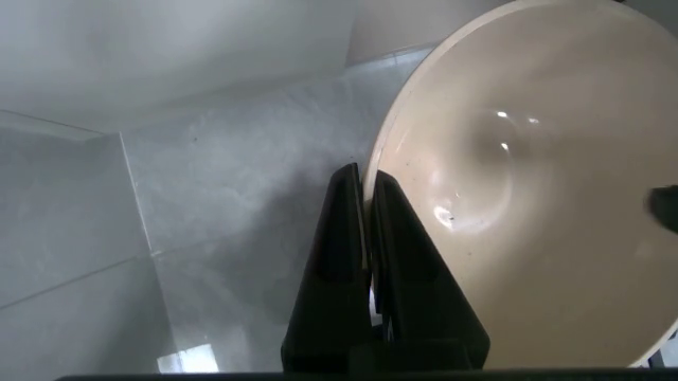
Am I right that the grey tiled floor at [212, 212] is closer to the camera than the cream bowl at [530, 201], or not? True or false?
false
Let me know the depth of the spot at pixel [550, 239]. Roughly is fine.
~16 centimeters
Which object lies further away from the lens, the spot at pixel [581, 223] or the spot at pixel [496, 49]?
the spot at pixel [581, 223]
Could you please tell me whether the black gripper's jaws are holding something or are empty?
The jaws are closed on the rim of a cream-coloured round dish.
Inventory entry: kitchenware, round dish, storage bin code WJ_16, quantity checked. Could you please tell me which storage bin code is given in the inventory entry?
WJ_16
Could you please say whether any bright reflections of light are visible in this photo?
Yes, there are small bright reflections on the glossy dish and a bright patch at the lower left.
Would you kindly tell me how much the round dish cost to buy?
I'm sorry, but the photo can't show what the dish cost.
